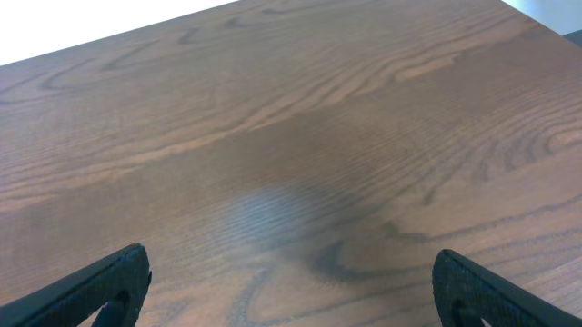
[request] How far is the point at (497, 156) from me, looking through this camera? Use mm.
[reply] 339 mm.
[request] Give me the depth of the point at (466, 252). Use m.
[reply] 0.283 m.
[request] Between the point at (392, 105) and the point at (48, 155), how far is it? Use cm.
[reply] 47.5 cm.
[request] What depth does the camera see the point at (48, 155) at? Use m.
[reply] 0.402 m.
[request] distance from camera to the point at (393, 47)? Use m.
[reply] 0.468 m.
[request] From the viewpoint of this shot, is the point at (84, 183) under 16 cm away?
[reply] No.
